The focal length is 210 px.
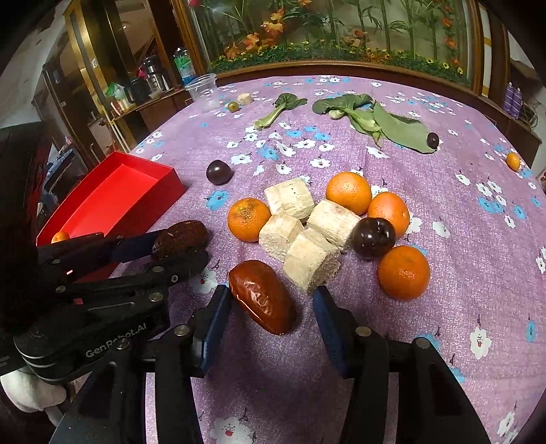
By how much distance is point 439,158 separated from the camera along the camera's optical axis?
18.6 cm

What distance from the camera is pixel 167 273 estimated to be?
0.369 feet

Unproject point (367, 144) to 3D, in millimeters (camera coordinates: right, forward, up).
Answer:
(115, 210, 107)

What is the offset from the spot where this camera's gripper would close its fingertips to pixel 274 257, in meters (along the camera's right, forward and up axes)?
(0.002, 0.017, 0.022)

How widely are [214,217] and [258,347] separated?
121 millimetres

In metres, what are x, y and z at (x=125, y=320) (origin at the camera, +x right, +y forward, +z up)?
(-0.060, 0.067, -0.035)

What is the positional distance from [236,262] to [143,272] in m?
0.069

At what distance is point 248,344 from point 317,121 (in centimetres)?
29.6

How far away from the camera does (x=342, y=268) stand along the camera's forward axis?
0.436 feet

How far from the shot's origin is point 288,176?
8.01 inches

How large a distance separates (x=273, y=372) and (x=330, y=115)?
33.4 cm

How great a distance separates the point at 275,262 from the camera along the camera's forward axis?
147 millimetres

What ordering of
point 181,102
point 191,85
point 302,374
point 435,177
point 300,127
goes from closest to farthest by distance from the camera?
1. point 302,374
2. point 435,177
3. point 300,127
4. point 191,85
5. point 181,102

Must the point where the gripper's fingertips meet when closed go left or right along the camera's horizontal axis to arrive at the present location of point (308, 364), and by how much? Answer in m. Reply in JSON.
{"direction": "right", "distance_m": 0.021}

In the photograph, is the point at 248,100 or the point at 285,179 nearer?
the point at 285,179

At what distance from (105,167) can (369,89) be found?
590 mm

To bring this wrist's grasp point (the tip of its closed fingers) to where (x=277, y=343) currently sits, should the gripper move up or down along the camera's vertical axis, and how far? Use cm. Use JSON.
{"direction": "down", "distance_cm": 2.7}

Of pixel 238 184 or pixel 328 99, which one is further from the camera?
pixel 328 99

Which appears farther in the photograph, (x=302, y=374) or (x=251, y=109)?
(x=251, y=109)

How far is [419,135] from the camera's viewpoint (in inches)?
8.61

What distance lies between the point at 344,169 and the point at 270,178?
74 mm

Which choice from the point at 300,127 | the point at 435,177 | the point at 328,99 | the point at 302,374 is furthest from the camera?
the point at 328,99

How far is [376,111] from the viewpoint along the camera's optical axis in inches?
9.07

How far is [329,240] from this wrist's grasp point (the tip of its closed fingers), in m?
0.050

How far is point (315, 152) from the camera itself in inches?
8.69

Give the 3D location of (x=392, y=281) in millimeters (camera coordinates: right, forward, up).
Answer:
(70, 103, -26)

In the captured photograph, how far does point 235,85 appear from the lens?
0.534 metres
